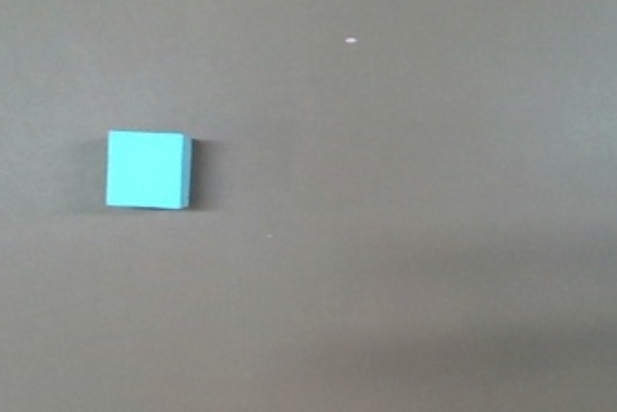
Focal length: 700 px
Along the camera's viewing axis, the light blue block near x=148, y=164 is 54.8 centimetres out.
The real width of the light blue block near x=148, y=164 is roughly 6.3 centimetres.
